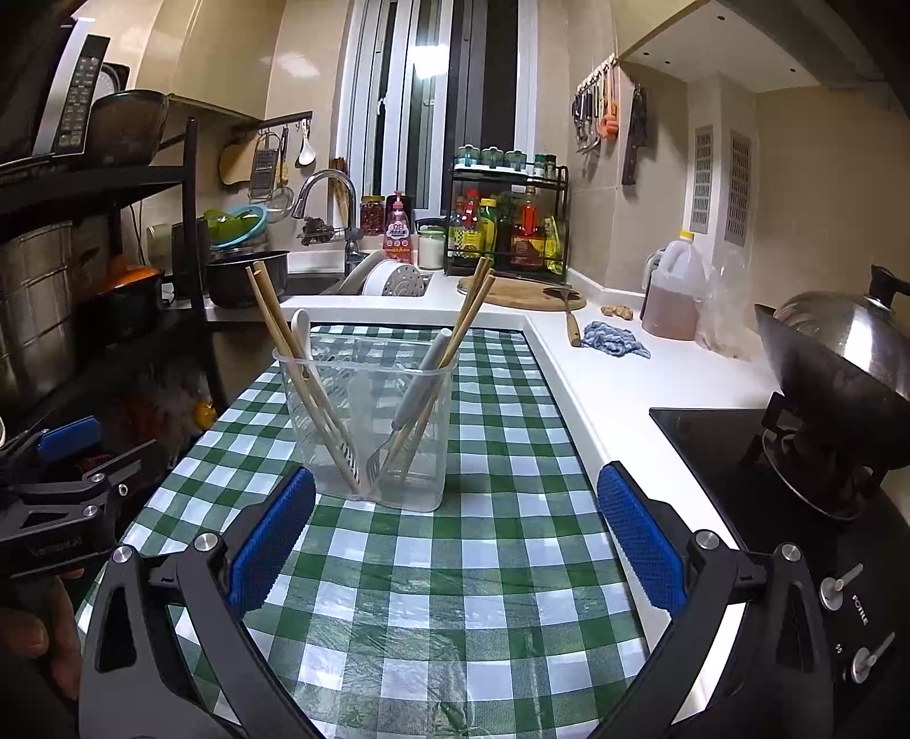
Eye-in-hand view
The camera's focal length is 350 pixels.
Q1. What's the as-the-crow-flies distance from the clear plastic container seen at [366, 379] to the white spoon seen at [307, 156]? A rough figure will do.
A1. About 1241 millimeters, straight-line.

